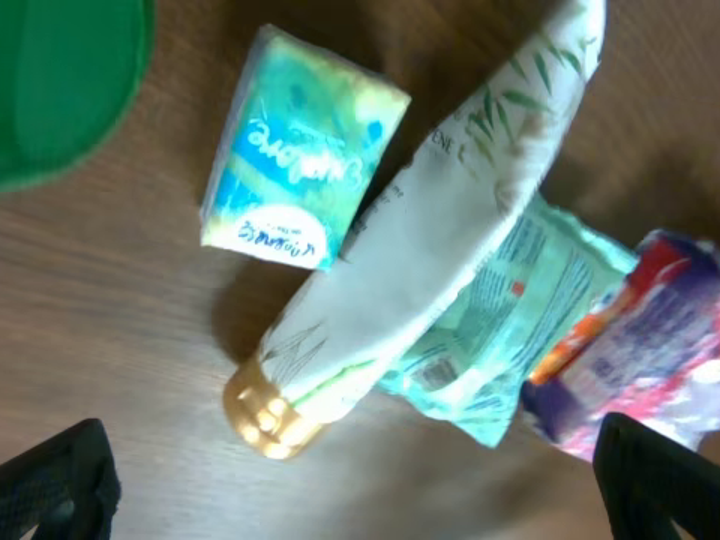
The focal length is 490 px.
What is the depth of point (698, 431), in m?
0.285
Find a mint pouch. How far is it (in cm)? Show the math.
Location: (317, 111)
Opposite edges: (249, 253), (338, 57)
Span in the image = sqrt((338 - 249)**2 + (253 - 57)**2) = 215 px
Physical span ~ 7.2 cm
Distance from the camera = focal length * physical span / span in the image = 490 * 7.2 / 215 = 16.4 cm
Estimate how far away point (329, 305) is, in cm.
19.9
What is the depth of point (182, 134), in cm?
17.5
